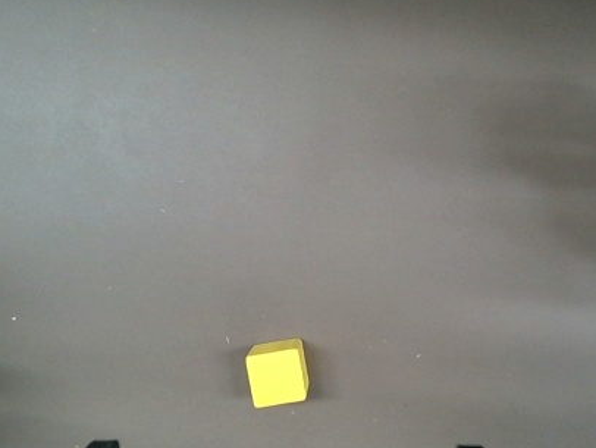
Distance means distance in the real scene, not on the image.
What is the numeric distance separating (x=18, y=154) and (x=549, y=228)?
0.530m

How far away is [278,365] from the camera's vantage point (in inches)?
20.21

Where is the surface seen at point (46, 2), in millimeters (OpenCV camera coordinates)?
(-246, -217, 578)

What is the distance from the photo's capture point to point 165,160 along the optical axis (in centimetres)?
57.1

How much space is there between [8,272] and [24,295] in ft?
0.094

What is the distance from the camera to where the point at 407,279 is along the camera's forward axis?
1.812ft

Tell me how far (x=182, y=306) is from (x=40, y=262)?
0.495 ft

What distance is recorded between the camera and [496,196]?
21.41 inches

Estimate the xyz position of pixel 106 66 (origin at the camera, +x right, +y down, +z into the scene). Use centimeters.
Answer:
(-18.7, -15.3, 57.4)

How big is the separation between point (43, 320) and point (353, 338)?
31.4 cm

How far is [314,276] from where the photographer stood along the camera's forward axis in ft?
1.837

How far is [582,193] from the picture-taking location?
537mm

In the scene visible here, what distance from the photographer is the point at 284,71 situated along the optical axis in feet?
1.836

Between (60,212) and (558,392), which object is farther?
(60,212)

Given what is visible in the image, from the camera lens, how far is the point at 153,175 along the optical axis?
57.2cm

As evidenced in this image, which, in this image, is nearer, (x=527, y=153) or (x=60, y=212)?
(x=527, y=153)

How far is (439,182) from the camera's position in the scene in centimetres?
54.8

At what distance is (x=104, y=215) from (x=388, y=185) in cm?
28.2

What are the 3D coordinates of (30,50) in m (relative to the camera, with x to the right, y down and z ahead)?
(-0.263, -0.170, 0.581)

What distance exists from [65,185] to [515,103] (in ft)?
1.475
